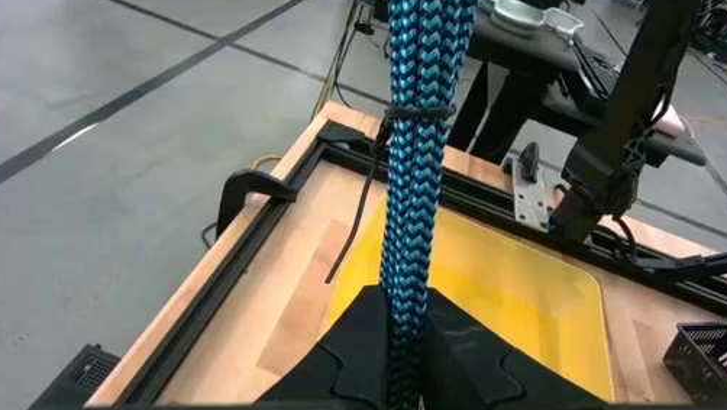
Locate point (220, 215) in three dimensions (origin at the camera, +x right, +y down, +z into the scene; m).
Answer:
(-0.171, 0.013, 0.560)

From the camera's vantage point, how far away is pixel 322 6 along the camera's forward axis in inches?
161.46

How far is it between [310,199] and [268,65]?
251.8 centimetres

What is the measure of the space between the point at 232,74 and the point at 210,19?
0.787 meters

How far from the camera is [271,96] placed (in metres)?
2.630

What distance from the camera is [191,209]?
70.12 inches

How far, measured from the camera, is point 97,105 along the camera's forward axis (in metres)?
2.148

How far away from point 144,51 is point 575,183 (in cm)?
267.1

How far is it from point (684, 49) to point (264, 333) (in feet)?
1.578

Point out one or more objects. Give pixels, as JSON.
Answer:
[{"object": "thin tie", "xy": [419, 113]}]

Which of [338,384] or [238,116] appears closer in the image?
[338,384]

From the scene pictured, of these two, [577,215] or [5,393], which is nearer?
[577,215]

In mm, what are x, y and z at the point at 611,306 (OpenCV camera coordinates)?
(316, 129, 592)

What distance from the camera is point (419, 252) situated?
0.300 feet

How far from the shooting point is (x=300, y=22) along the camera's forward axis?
3.649 meters

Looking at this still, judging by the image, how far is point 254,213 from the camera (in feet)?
1.724

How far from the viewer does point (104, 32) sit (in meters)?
2.706

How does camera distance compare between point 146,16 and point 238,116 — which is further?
point 146,16
